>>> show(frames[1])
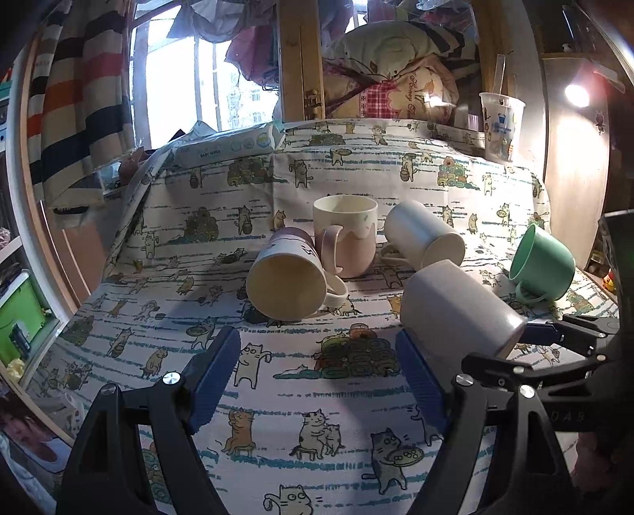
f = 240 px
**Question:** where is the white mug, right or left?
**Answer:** Right

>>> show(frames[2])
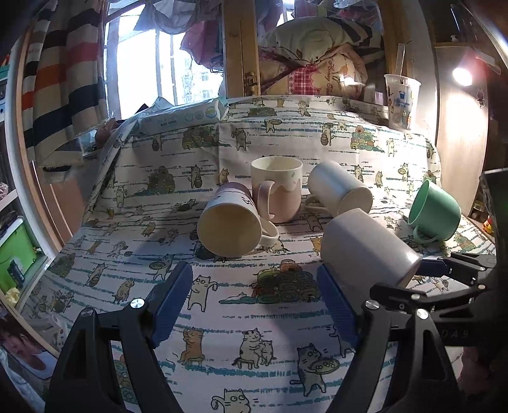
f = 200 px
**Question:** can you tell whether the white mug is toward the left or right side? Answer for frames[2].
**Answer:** Right

